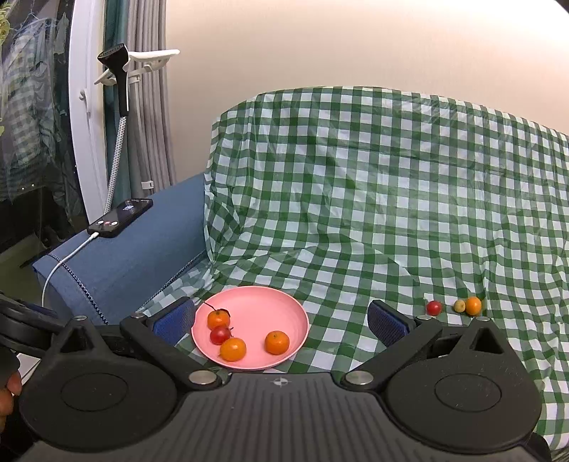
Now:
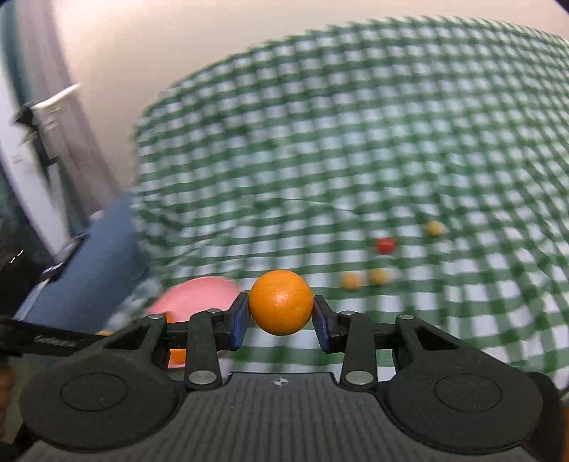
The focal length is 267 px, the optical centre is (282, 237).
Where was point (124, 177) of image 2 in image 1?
[181, 159]
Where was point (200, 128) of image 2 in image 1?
[287, 144]
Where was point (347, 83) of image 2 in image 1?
[431, 154]
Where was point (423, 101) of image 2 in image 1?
[488, 191]
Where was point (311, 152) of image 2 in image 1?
[384, 204]
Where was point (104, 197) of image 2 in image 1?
[159, 169]
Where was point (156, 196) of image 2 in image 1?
[224, 191]
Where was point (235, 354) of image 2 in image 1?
[291, 369]
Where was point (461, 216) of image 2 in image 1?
[493, 301]
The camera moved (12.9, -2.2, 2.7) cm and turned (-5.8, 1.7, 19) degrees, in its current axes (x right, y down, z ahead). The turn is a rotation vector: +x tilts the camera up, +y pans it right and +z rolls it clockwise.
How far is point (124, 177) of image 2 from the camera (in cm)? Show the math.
Same point in image 1: (181, 159)
Lens distortion: too large to triangulate
Depth ≈ 105.4 cm
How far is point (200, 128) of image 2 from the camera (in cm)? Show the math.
Same point in image 1: (287, 144)
Lens distortion: too large to triangulate
Depth ≈ 69.8 cm
